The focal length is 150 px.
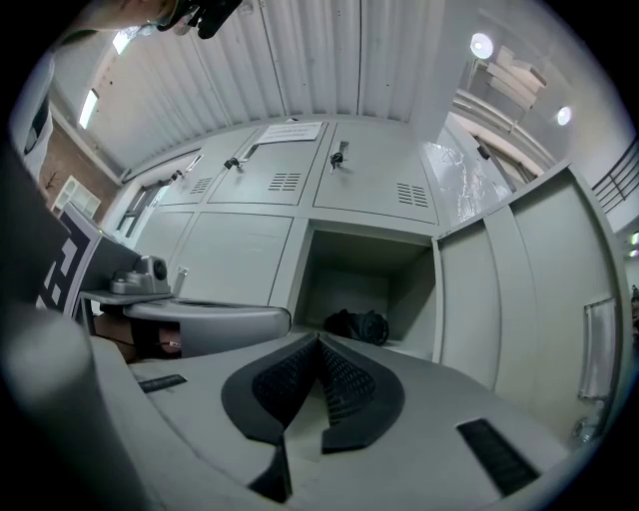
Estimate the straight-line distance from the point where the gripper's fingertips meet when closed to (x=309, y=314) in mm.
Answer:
524

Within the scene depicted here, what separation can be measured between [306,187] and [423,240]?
265 millimetres

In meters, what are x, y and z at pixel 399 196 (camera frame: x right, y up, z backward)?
(0.169, 0.124, -0.286)

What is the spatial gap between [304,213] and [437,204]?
290 millimetres

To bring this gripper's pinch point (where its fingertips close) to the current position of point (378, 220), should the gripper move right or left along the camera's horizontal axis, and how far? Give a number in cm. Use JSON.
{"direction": "right", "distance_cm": 11.6}

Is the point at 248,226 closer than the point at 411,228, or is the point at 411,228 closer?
the point at 411,228

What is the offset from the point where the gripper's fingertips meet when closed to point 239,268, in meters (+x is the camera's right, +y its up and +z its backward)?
(-0.138, 0.027, -0.145)

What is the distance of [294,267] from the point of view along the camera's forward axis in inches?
9.59

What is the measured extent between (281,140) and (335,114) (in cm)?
123.7

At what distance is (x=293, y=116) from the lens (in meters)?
1.182

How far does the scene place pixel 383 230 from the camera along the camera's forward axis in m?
0.263

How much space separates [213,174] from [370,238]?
0.504 metres

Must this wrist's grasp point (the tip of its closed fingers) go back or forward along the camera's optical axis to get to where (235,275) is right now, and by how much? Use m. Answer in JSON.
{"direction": "forward", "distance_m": 0.140}

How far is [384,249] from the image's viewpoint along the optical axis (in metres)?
0.370

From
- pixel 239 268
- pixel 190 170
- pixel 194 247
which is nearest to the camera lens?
pixel 239 268

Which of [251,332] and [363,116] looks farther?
[363,116]

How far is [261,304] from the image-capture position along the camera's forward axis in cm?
22.4

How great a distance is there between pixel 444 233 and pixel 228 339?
0.321m

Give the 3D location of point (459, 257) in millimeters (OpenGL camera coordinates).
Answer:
(223, -6, -191)

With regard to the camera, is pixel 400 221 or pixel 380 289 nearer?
pixel 400 221

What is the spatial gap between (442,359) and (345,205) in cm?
31.8

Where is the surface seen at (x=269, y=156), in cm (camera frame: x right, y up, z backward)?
(-14.8, 28.6, -38.2)

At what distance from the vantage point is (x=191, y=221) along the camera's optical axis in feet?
1.031

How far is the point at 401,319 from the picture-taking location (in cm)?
41.6

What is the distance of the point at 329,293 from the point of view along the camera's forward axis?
0.618m

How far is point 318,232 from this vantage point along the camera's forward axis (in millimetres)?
308

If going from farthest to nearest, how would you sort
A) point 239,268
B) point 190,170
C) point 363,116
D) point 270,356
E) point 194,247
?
point 363,116 → point 190,170 → point 194,247 → point 239,268 → point 270,356
